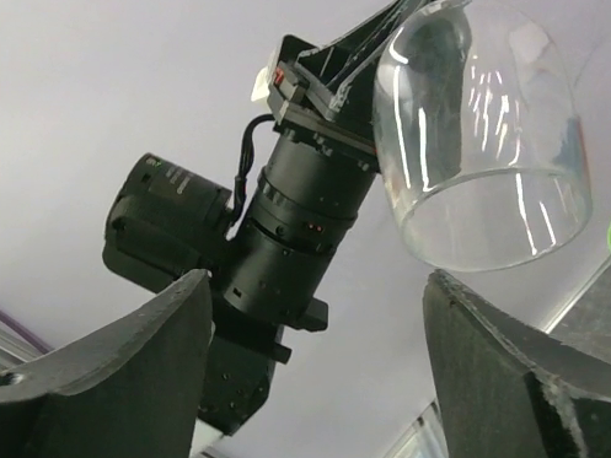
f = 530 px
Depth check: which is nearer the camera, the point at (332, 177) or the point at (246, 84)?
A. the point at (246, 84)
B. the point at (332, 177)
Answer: B
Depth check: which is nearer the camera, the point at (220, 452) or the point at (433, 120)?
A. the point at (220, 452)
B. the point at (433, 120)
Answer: B
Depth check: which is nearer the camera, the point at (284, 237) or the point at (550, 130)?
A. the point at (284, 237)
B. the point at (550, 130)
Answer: B
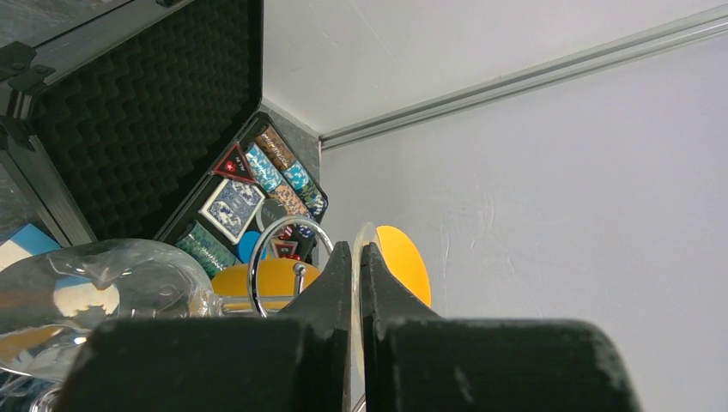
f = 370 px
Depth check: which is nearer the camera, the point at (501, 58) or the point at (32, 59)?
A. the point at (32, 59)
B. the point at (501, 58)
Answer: A
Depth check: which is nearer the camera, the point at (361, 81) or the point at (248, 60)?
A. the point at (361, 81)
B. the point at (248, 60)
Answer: B
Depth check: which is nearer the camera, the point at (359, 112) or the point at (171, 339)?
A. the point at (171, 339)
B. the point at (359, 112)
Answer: A
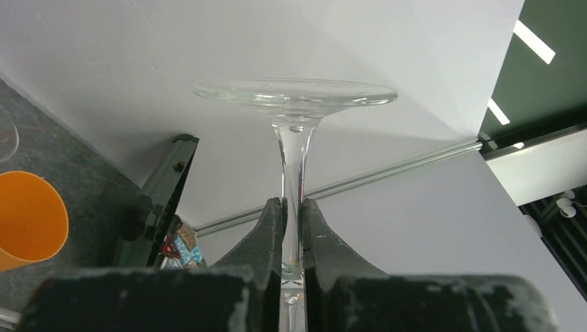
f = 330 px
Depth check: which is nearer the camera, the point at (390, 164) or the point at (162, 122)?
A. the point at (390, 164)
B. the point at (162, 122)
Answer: B
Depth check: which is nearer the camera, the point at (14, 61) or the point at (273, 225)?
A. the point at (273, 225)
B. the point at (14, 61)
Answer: A
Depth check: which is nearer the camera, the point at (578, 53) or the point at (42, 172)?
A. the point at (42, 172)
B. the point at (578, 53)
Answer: A
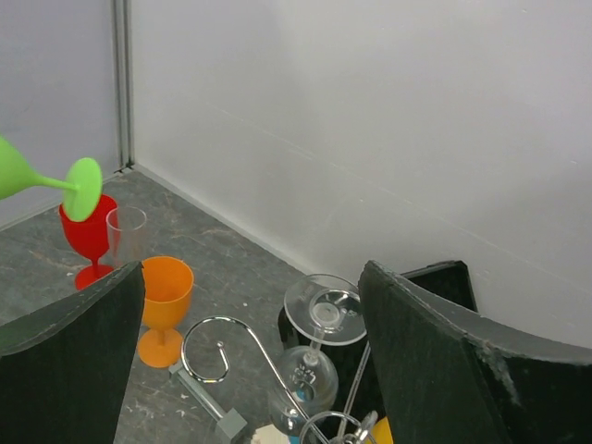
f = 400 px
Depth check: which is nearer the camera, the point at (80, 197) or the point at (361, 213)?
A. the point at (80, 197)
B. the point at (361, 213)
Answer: A
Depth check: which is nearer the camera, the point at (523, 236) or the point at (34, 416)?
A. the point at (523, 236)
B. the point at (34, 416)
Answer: B
